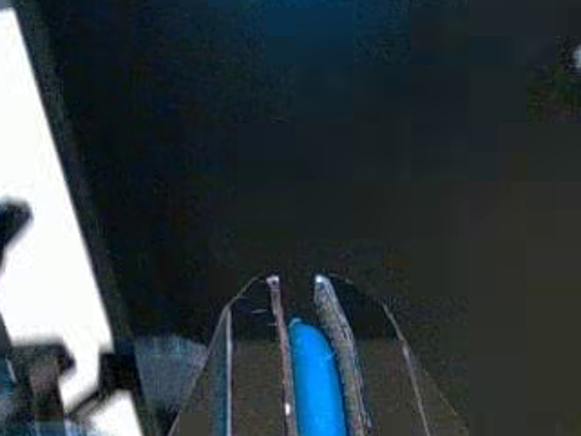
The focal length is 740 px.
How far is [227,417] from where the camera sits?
0.075 m

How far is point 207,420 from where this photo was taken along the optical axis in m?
0.076

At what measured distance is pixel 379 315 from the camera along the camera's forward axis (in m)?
0.092

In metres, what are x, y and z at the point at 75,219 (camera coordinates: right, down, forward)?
(-0.287, 0.002, 0.958)

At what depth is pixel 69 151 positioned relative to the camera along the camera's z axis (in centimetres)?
89.7

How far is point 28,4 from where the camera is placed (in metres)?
0.851

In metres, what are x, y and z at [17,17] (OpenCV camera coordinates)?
(-0.330, -0.243, 0.859)

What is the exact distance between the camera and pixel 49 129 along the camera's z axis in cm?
89.4

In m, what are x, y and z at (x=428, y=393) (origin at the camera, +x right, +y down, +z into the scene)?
(0.015, 0.019, 0.082)

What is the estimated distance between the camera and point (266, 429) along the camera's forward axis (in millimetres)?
74

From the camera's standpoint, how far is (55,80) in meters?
0.878

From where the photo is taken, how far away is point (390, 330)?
0.294 feet
